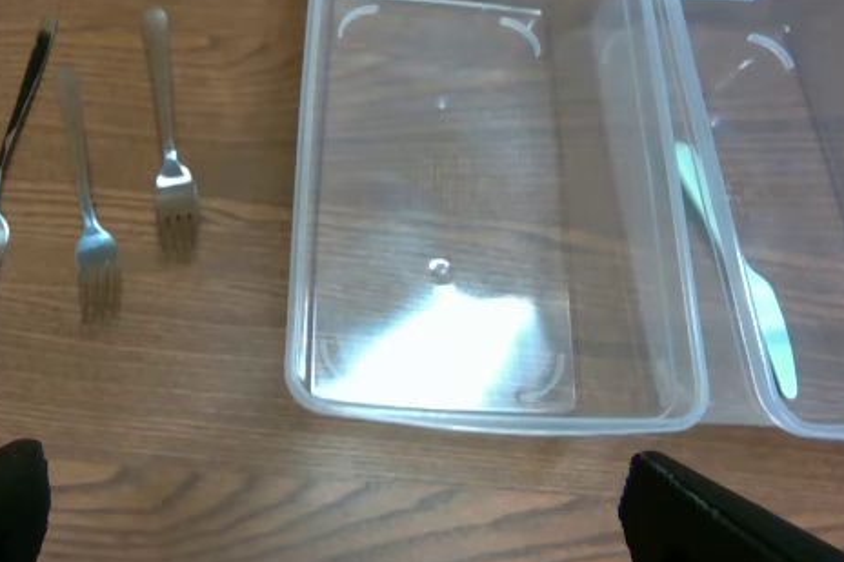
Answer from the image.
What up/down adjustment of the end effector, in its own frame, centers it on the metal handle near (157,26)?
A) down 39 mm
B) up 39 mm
B
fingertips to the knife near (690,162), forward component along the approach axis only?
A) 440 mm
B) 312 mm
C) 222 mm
C
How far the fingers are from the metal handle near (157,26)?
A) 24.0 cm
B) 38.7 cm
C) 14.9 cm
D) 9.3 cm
B
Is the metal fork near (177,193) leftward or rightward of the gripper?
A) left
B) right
A
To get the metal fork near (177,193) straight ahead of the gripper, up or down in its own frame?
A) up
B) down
B
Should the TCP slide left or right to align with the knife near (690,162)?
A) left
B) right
B
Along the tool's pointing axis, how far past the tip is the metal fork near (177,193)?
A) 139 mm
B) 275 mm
B
